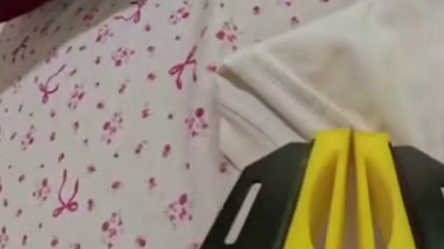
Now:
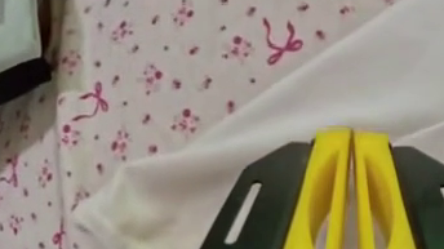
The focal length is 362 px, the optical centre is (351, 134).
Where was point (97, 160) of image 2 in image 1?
[255, 3]
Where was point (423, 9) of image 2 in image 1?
out of view
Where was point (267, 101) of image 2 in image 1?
out of view
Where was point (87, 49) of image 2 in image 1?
out of view
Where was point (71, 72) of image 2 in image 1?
out of view
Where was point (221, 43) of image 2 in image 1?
out of view
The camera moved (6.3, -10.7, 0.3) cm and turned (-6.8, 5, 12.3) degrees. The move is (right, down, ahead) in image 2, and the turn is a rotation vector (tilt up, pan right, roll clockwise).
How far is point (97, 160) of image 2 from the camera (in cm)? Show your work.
In image 1: (255, 3)
Lens distortion: too large to triangulate
Depth by eye ≈ 19.7 cm
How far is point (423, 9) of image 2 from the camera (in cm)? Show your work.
In image 1: out of view, so can't triangulate
Depth by eye ≈ 19.5 cm
